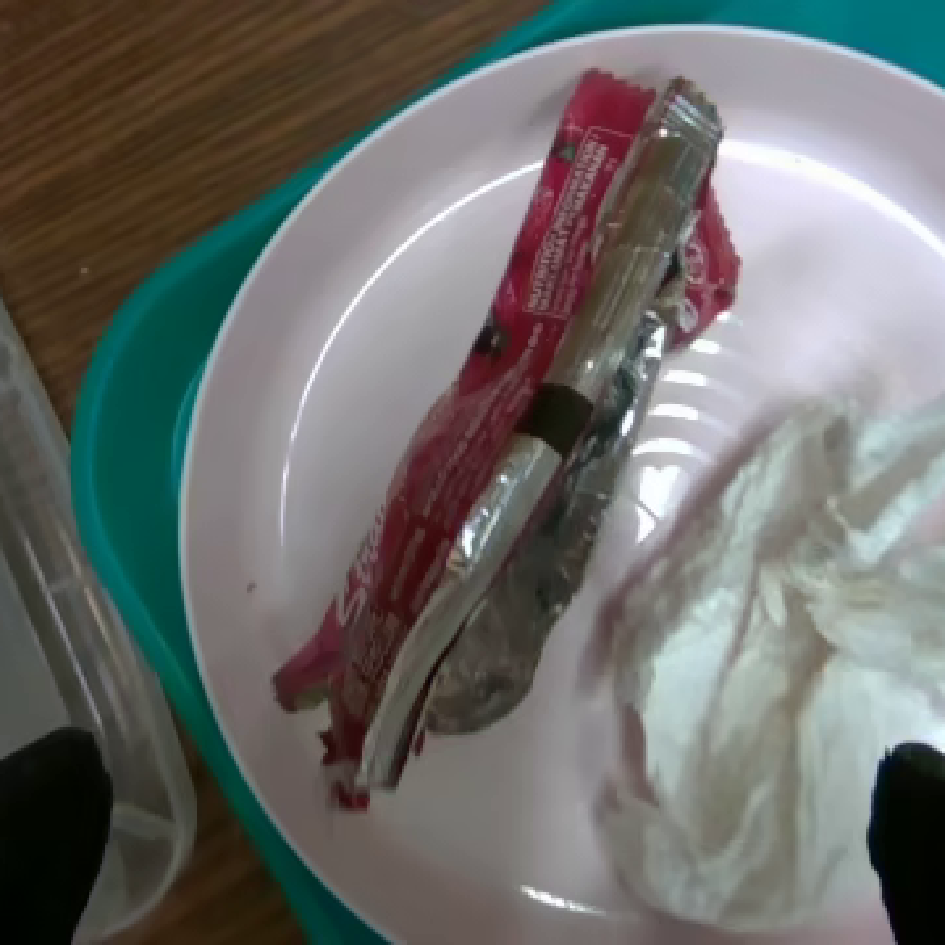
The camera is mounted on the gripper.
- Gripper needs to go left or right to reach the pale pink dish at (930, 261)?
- Right.
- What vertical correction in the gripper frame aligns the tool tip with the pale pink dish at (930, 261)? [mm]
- 36 mm up.
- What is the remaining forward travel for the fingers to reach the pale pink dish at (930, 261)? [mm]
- Roughly 101 mm.
